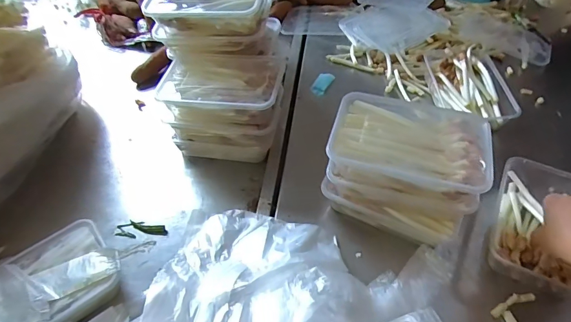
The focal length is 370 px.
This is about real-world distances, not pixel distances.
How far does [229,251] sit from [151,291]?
0.10 meters

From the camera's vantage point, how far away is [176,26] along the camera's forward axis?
53.6 centimetres

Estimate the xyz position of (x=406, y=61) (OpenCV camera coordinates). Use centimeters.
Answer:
(23.3, -19.2, 71.7)

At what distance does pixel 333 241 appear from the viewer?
0.47 meters

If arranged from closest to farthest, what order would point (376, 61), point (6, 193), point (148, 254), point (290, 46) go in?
point (148, 254)
point (6, 193)
point (376, 61)
point (290, 46)

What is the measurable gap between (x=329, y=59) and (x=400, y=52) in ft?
0.46

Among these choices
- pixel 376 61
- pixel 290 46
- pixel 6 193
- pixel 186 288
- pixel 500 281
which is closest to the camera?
pixel 186 288

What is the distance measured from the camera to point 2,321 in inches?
15.74

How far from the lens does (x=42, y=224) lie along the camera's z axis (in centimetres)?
61.3

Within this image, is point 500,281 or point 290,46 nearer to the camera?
point 500,281

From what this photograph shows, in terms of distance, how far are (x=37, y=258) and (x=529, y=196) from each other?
63.2 cm

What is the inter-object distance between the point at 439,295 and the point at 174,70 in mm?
468

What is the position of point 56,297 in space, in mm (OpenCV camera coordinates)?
(-255, 152, 414)

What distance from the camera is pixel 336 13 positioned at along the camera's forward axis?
85.6 centimetres

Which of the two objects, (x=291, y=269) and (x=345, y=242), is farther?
(x=345, y=242)

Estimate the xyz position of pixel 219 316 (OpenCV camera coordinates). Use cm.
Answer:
(-6.6, 15.7, 37.6)

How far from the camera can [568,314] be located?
462mm

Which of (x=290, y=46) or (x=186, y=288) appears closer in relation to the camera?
(x=186, y=288)

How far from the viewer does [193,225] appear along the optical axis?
1.632 ft

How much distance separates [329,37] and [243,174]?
0.39 metres

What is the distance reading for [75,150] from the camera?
0.71 meters

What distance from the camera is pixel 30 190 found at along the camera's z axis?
1.939 feet

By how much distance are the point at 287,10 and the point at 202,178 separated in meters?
0.51
